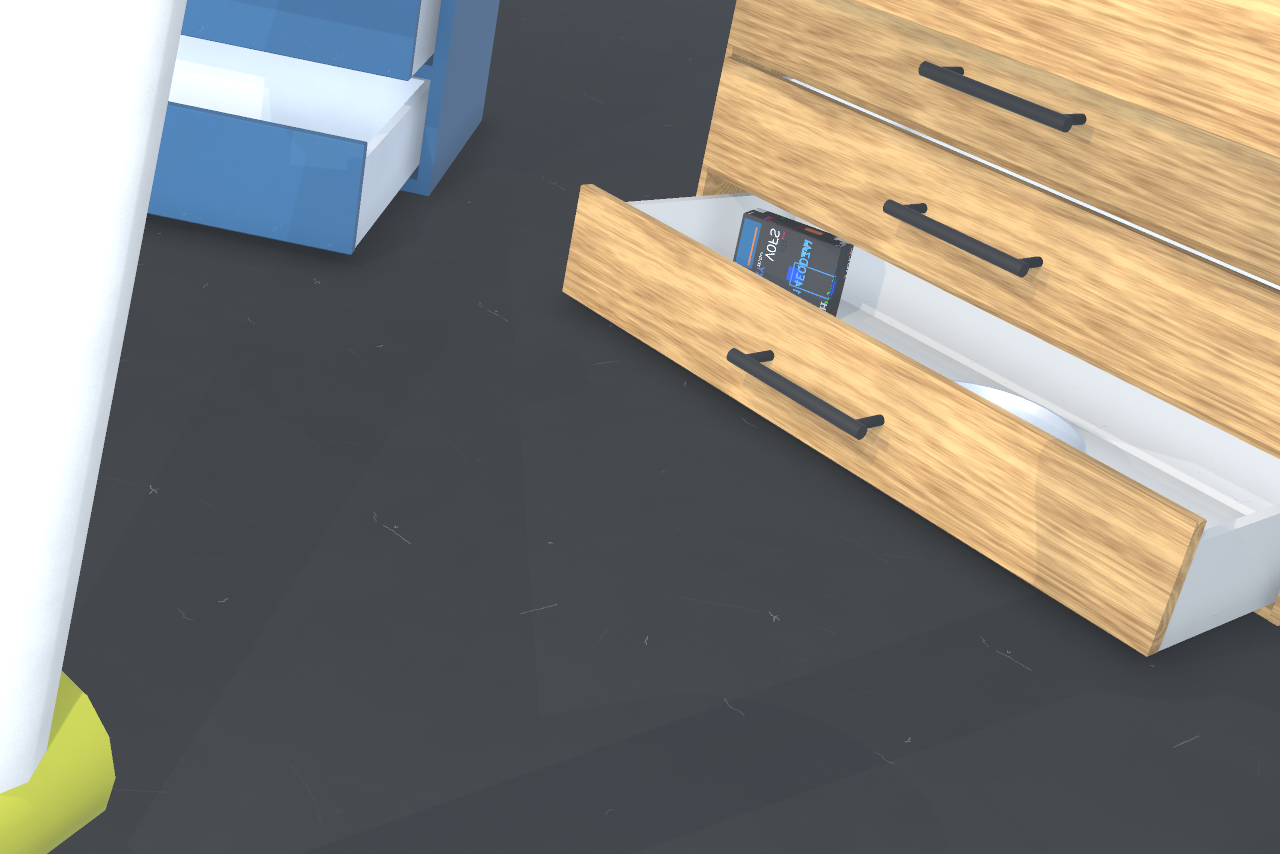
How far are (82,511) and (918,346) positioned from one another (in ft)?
3.386

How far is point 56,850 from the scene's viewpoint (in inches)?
28.04

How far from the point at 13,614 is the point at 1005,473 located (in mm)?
727

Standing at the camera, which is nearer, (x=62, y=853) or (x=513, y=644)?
(x=62, y=853)

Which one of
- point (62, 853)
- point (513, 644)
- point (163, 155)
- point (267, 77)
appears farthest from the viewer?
point (267, 77)

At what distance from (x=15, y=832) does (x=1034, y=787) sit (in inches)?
21.56

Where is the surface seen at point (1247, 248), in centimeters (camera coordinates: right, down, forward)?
(39.1, -11.5, 107.6)

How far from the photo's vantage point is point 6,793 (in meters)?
0.527

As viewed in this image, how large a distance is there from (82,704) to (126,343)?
65.6 cm

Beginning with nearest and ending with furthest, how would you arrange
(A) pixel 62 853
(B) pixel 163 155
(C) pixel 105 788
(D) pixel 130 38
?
1. (D) pixel 130 38
2. (C) pixel 105 788
3. (A) pixel 62 853
4. (B) pixel 163 155

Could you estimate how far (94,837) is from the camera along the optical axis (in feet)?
2.374

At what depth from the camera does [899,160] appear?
128.0 centimetres

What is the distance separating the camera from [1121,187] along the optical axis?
1138 mm

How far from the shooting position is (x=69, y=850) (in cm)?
71.4

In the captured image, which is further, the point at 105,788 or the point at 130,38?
the point at 105,788

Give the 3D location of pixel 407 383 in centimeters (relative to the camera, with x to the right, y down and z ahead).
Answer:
(-16.7, -3.1, 120.2)

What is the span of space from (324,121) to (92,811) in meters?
1.161

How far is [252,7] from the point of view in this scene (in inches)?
57.30

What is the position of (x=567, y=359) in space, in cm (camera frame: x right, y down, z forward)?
(-5.6, -5.2, 129.6)

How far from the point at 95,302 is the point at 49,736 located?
17.3cm

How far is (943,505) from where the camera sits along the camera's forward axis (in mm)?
1125

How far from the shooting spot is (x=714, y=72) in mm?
2298
